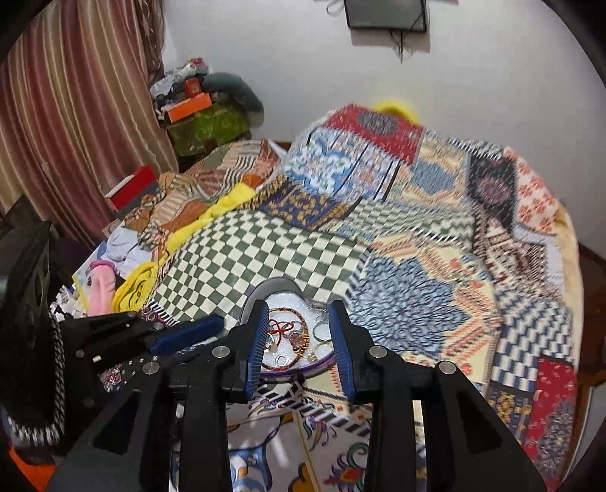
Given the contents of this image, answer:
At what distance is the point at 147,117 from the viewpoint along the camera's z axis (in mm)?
1252

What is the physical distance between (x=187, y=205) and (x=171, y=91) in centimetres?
111.2

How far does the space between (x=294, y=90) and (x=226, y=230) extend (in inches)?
53.15

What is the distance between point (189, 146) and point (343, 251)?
5.133ft

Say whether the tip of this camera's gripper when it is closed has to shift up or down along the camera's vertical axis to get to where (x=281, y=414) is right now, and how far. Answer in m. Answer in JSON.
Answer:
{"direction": "down", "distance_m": 0.097}

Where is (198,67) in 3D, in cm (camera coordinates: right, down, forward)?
(-65.1, -123.5, 111.7)

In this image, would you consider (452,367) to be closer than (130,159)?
Yes

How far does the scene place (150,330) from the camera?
0.128 meters

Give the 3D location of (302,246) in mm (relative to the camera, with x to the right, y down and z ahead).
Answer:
(9, -5, 280)

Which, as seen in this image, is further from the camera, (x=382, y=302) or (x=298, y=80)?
(x=298, y=80)

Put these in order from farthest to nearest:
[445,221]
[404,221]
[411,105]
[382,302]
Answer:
[411,105], [404,221], [445,221], [382,302]

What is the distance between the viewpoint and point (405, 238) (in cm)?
27.0

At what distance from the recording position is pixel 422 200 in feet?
1.322

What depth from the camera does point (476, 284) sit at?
203 millimetres

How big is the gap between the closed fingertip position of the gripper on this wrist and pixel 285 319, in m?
0.088

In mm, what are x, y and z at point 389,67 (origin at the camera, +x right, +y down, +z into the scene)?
(489, -949, 865)

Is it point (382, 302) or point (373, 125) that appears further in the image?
point (373, 125)

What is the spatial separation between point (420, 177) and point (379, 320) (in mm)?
389

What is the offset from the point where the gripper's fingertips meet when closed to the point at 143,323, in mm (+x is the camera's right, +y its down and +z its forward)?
(-107, 15, 4)

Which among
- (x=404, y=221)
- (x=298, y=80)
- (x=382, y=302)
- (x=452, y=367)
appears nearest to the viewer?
(x=452, y=367)

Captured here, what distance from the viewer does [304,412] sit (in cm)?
15.2

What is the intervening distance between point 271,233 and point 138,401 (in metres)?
0.256

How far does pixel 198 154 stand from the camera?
4.730 ft

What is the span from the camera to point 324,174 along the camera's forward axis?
0.447 metres

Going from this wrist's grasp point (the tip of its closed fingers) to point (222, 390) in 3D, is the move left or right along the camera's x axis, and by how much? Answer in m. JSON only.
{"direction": "left", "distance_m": 0.025}

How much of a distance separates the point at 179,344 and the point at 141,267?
0.547 m

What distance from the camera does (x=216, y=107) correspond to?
4.100 ft
